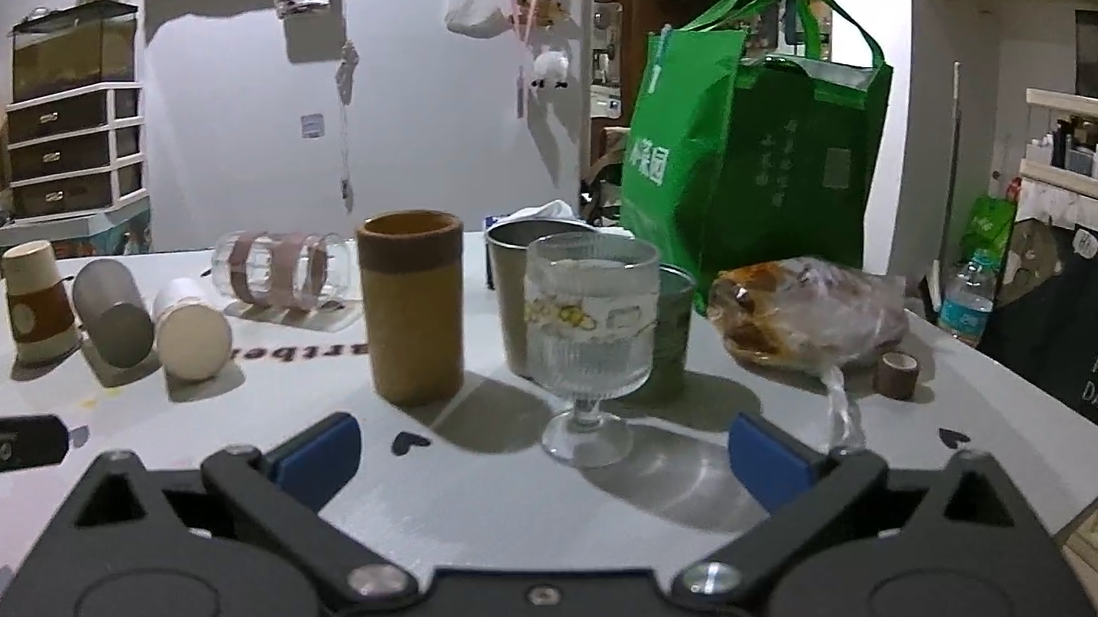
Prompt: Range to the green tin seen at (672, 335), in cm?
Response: I'd estimate 37.2cm.

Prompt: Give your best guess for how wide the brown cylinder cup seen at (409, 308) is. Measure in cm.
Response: 6.7cm, roughly.

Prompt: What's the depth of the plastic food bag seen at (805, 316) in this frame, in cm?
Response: Close to 40.9cm.

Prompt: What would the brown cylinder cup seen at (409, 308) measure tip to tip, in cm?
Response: I'd say 13.9cm.

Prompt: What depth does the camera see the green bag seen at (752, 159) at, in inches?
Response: Maybe 19.2in.

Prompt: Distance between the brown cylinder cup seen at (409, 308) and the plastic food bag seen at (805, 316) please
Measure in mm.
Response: That's roughly 293mm.

